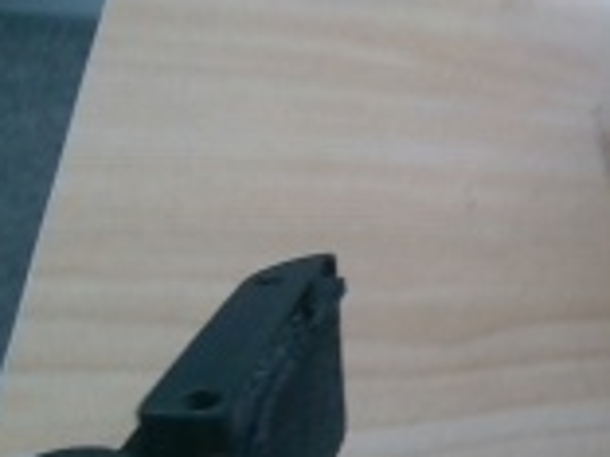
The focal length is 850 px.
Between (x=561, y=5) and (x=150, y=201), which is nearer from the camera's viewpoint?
(x=150, y=201)

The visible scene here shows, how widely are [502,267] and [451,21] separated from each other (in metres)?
0.11

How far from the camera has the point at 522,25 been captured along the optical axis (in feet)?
0.93

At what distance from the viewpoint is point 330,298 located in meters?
0.09

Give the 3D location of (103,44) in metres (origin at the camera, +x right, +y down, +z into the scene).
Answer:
(-0.057, -0.054, 0.270)

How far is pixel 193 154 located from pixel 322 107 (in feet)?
0.13

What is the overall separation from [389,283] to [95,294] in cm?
6.8

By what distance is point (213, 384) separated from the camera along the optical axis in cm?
7.5

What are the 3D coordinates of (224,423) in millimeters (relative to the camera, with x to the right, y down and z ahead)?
(-6, 16, 70)

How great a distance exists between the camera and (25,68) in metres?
1.10

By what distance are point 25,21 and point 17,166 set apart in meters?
0.26

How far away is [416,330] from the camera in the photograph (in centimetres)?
20.2

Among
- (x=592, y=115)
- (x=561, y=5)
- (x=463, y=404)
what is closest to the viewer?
(x=463, y=404)

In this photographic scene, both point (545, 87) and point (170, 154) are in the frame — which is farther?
point (545, 87)

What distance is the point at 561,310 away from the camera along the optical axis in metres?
0.20

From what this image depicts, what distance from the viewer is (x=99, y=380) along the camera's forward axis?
0.636 feet

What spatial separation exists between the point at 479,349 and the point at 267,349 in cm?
12.7

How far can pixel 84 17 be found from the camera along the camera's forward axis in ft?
3.82

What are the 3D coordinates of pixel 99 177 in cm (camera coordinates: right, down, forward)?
(-5.0, -1.3, 23.4)

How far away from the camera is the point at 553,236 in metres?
0.22

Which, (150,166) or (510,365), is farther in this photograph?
(150,166)

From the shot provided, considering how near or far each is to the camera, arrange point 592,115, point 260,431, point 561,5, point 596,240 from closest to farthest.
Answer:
point 260,431 < point 596,240 < point 592,115 < point 561,5

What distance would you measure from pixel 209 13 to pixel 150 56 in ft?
0.09
